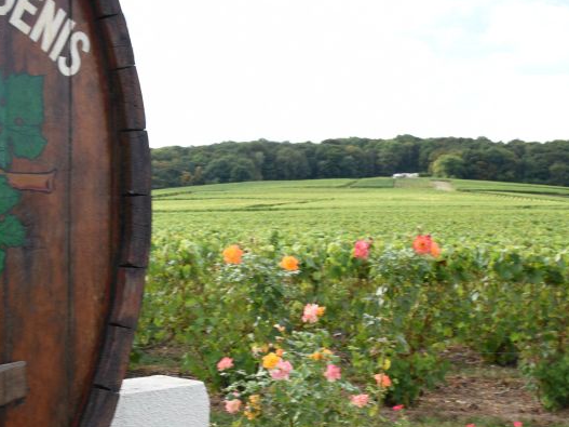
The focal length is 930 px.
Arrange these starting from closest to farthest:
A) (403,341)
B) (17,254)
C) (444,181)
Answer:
1. (17,254)
2. (403,341)
3. (444,181)

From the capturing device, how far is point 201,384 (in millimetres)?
2524

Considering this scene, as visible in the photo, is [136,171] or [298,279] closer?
[136,171]

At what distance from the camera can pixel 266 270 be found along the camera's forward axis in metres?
6.27

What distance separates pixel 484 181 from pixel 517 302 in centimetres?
3674

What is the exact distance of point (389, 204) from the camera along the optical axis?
27.4 m

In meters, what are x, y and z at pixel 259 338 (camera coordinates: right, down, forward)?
(-0.17, 0.86, 6.40)

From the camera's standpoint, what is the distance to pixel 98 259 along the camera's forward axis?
1921mm

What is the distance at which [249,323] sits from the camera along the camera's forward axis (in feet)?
21.7

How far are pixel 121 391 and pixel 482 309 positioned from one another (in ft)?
17.6

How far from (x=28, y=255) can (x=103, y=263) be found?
18 cm

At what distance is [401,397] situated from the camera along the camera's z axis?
22.7 feet

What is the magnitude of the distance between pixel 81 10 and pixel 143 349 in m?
6.09

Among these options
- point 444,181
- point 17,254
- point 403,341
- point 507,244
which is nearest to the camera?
point 17,254

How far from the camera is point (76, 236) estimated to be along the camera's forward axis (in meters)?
1.88

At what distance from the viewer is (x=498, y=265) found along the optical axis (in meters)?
7.26

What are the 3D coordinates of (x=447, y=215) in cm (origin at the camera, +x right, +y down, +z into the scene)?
(360, 6, 2088)

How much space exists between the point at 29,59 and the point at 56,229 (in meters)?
0.33

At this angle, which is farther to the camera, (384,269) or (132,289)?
(384,269)

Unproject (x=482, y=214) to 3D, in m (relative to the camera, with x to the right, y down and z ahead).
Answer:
(4.32, 0.03, 20.67)

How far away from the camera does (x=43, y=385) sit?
1.83 meters

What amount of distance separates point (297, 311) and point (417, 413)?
1133 mm

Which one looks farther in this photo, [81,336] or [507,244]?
[507,244]
